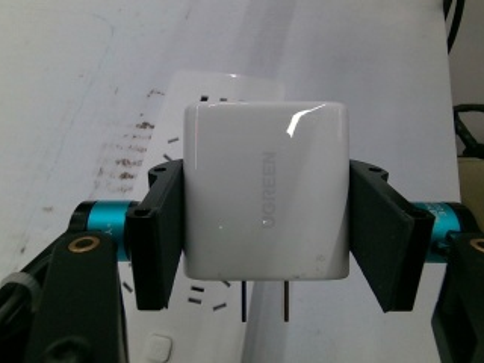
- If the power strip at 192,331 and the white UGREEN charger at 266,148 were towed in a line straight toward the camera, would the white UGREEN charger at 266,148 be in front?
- Yes.
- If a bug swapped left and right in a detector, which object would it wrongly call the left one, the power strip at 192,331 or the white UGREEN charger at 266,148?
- The white UGREEN charger.
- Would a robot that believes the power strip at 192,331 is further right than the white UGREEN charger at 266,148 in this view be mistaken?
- Yes.
